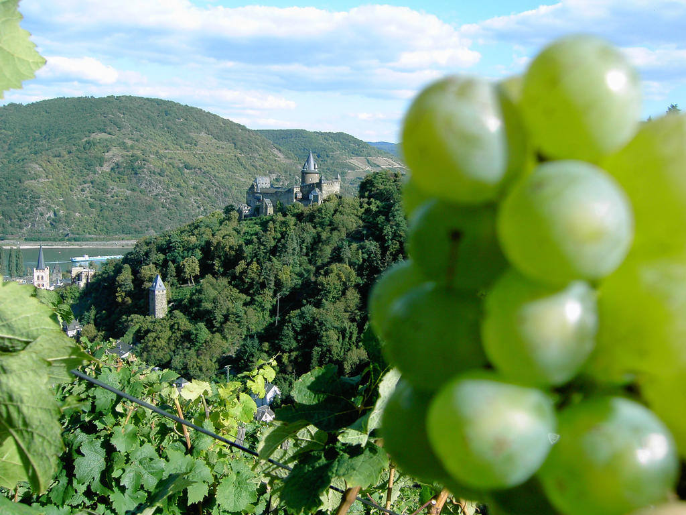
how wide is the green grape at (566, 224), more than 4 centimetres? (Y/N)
N.
